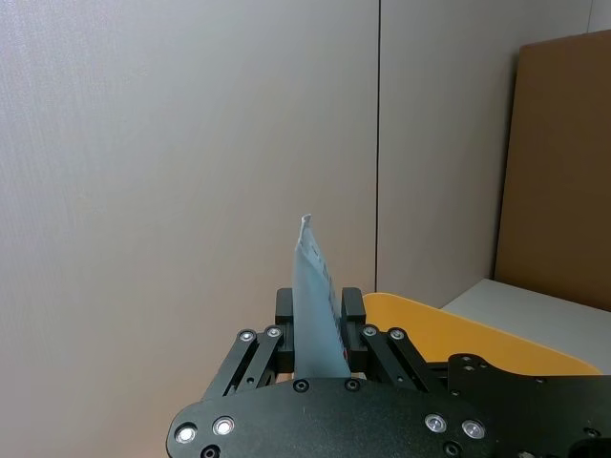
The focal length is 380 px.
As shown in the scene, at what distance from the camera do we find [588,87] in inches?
27.11

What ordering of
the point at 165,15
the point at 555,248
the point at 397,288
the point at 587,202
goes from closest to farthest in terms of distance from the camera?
the point at 165,15
the point at 397,288
the point at 587,202
the point at 555,248

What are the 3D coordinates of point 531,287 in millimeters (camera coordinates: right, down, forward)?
(520, 130, 855)

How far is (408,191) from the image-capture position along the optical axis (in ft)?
1.997

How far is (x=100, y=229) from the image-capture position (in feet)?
1.016

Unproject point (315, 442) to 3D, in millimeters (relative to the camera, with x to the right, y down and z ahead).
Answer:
(3, 63, 111)

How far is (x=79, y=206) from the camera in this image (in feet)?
0.970

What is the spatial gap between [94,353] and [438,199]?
1.901 ft

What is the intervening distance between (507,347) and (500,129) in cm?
52.7

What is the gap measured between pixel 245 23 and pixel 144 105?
0.132 m

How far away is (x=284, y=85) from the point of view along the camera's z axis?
1.333ft

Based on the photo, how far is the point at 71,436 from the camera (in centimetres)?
32.5

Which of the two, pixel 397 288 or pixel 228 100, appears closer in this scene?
pixel 228 100

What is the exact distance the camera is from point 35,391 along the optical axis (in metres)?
0.300

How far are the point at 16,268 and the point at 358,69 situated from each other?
1.371 ft

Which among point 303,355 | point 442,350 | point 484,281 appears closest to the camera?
point 303,355

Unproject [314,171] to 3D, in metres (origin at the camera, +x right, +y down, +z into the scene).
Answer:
(0.012, -0.073, 0.460)

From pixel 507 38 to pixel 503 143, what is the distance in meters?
0.212

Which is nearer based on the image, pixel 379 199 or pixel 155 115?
pixel 155 115

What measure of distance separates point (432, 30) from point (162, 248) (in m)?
0.510

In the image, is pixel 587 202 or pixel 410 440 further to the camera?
pixel 587 202

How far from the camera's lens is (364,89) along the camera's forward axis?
492 millimetres

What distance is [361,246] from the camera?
21.81 inches
